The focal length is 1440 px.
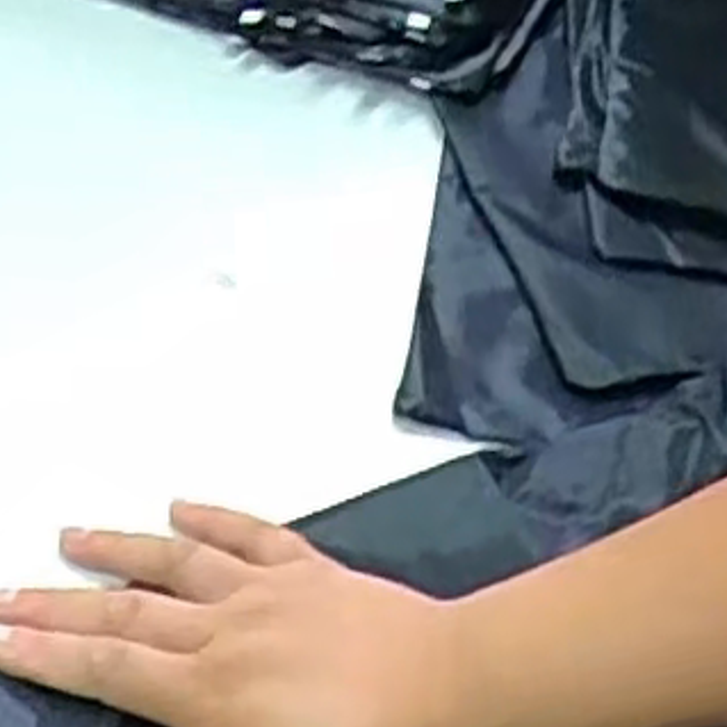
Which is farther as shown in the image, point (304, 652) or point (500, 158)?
point (500, 158)

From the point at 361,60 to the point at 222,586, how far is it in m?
0.382

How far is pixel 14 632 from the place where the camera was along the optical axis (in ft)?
1.513

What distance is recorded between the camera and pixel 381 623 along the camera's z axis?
1.525ft

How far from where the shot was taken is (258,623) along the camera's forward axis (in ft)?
1.519

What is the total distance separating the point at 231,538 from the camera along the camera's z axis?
50.7 centimetres

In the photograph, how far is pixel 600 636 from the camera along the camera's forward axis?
1.434ft

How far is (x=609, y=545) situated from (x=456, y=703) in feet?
0.221

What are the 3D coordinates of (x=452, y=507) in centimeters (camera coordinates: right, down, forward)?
(3.2, 5.3, 53.9)

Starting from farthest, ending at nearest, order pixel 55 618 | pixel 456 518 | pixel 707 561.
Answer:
1. pixel 456 518
2. pixel 55 618
3. pixel 707 561

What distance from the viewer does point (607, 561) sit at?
17.71 inches

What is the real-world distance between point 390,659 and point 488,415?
6.58 inches

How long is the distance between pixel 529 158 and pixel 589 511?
27.9 cm

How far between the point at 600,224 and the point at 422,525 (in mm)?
230

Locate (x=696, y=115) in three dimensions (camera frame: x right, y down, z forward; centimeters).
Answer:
(18.5, -13.9, 81.6)

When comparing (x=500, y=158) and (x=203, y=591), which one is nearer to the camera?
(x=203, y=591)

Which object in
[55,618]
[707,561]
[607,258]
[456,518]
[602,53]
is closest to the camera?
[707,561]

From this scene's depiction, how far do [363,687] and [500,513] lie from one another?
11.4 cm

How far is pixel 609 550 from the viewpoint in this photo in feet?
1.485

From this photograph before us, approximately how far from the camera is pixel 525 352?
0.631 m

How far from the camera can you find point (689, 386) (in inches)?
23.62

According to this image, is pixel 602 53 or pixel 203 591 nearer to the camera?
pixel 203 591

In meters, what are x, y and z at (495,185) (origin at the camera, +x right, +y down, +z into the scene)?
(0.067, -0.091, 0.738)
